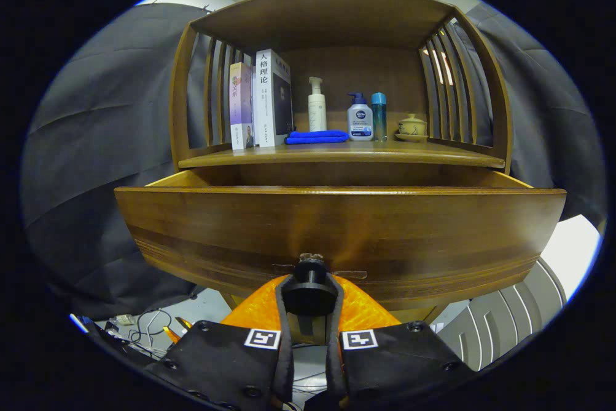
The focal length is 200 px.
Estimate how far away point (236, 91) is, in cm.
35.3
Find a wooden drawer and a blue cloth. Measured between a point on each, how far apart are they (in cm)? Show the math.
Wooden drawer: pixel (431, 231), depth ≈ 11.8 cm
Blue cloth: pixel (333, 136), depth ≈ 41.8 cm
Gap in the image plane ≈ 18.3 cm
Depth gap = 41.8 − 11.8 = 30.0 cm
Straight-line distance = √(gap in the image plane² + depth gap²) = √(18.3² + 30.0²) = 35.1 cm
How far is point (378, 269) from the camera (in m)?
0.135
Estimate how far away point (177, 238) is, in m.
0.158
